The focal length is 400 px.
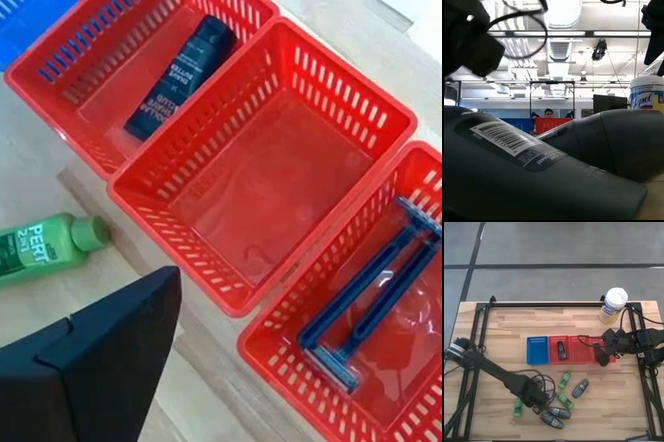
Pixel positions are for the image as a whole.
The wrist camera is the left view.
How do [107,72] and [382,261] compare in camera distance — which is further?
[107,72]

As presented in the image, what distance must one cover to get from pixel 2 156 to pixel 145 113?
12.3cm

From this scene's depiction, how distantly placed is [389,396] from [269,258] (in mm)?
114

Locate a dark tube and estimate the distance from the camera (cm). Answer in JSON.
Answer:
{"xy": [170, 80], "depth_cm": 29.8}

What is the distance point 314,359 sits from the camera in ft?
0.771

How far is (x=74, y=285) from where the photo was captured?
302mm

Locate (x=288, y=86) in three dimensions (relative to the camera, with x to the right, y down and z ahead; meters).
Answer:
(0.049, -0.098, 0.288)

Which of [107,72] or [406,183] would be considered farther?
[107,72]

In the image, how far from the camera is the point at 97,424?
7.2cm

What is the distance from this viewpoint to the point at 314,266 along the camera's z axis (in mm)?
211

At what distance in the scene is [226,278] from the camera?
0.255m

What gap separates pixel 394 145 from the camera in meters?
0.212

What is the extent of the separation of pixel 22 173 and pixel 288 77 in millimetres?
215

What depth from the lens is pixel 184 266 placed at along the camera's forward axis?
0.226 meters

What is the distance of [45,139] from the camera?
1.103 ft

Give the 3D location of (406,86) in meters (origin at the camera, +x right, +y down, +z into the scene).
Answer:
(0.135, -0.098, 0.274)
